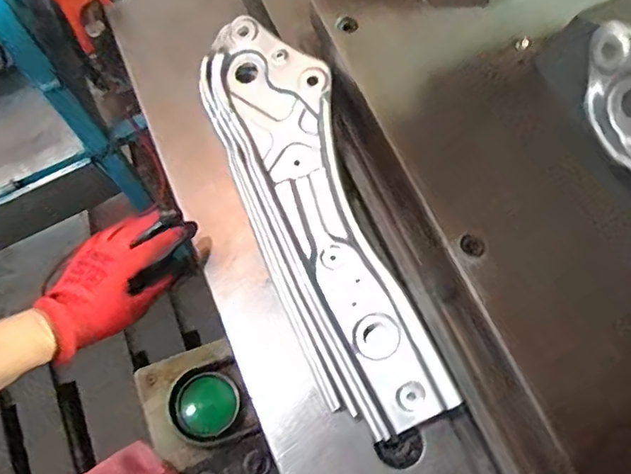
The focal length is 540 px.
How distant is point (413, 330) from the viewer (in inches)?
19.26

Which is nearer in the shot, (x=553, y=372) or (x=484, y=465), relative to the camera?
(x=553, y=372)

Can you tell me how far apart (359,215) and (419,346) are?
203mm

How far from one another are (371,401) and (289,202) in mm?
202

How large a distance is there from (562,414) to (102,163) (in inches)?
32.11

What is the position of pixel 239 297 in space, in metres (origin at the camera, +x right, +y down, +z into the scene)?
(-0.079, 0.063, 0.567)

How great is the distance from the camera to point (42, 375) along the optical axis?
147.4 centimetres

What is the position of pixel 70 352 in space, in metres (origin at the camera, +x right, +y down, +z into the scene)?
(-0.211, 0.099, 0.469)

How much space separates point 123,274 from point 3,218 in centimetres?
60.1

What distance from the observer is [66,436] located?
1471 mm

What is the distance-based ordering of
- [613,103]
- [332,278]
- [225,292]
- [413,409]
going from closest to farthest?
[613,103] < [413,409] < [332,278] < [225,292]

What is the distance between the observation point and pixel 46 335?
0.456 m

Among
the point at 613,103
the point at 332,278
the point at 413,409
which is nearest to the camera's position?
the point at 613,103

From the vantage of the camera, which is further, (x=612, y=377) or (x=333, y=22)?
(x=333, y=22)

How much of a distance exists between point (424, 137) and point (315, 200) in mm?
120

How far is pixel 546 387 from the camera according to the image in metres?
0.469

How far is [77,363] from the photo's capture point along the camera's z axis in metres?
1.491

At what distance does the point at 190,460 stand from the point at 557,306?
0.434 metres

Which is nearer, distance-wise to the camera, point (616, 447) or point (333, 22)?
point (616, 447)

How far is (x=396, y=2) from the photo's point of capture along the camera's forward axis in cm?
53.9

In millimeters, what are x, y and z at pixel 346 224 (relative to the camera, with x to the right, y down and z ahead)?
(30, -12, 519)

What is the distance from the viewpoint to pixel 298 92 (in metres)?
0.554

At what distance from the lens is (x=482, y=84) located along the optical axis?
1.649ft
